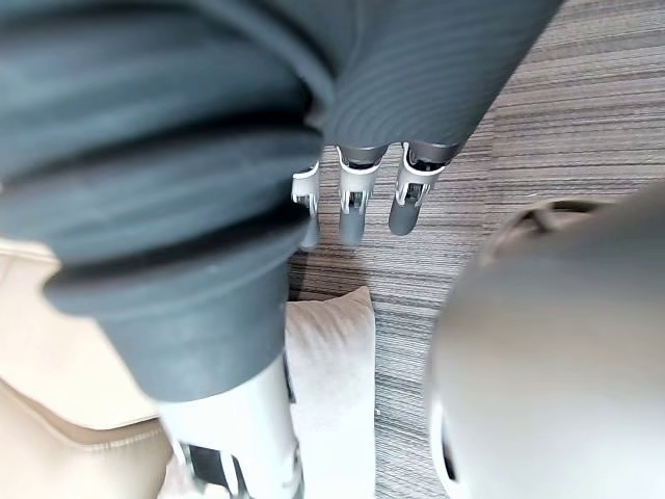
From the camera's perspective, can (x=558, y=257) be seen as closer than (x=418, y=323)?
Yes

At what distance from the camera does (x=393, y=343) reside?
1.954 feet

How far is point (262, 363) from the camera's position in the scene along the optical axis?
0.067 metres

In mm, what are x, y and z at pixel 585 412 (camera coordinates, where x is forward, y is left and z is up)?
(69, -57, -33)

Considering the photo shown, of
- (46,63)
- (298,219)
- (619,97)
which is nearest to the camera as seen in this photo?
(46,63)

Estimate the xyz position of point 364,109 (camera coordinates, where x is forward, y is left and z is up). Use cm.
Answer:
(7.6, -0.9, 3.7)

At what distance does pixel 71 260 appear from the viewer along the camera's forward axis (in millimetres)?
49

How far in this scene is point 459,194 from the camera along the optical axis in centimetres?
56.9

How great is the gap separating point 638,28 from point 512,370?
0.717m

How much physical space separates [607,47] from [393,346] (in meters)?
0.611

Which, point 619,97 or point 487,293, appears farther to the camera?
point 619,97

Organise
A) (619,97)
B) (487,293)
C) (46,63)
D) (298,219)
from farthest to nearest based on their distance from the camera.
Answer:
(619,97)
(487,293)
(298,219)
(46,63)

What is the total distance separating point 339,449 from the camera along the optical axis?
1.714ft

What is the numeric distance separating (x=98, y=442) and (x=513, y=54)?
0.562m

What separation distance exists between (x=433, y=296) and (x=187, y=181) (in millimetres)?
574

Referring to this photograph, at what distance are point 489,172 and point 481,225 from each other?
95mm

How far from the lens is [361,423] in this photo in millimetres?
543

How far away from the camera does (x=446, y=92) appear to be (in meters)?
0.075

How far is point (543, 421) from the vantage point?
0.252ft

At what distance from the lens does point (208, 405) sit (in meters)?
0.063

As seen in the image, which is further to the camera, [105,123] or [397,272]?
[397,272]

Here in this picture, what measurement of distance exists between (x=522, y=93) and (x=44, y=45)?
0.688 meters

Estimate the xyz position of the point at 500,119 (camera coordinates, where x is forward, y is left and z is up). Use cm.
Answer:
(55.4, -30.9, 25.4)
